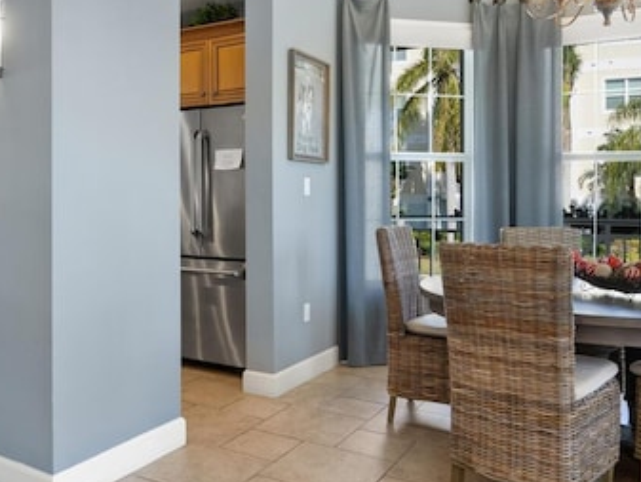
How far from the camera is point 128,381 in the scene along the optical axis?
104 inches

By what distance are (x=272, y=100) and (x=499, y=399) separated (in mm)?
2042

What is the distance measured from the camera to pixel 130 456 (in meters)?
2.65

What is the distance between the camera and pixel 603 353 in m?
3.47

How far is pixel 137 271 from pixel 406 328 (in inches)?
54.0

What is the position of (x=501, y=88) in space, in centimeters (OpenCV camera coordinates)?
(122, -106, 474)

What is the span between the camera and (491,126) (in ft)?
15.7

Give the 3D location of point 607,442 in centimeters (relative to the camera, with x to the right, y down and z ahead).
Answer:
(99, 70, 259)

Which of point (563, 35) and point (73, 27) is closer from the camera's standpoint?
point (73, 27)

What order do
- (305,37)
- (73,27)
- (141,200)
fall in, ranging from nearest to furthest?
(73,27) < (141,200) < (305,37)

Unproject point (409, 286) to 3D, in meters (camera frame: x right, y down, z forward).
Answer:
(0.43, 0.22, 3.43)

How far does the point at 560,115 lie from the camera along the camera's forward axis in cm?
472

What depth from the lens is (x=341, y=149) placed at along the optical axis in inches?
174

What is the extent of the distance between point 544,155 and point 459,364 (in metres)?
2.62

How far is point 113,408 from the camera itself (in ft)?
8.44

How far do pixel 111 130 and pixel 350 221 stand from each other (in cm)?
219

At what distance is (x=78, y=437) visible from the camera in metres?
2.41

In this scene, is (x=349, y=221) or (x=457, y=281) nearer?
(x=457, y=281)

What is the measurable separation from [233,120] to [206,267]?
942mm

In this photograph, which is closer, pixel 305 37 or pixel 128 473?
pixel 128 473

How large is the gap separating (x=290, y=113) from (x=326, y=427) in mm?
1735

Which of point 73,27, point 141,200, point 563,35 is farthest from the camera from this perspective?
point 563,35

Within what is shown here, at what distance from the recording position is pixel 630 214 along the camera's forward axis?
485cm
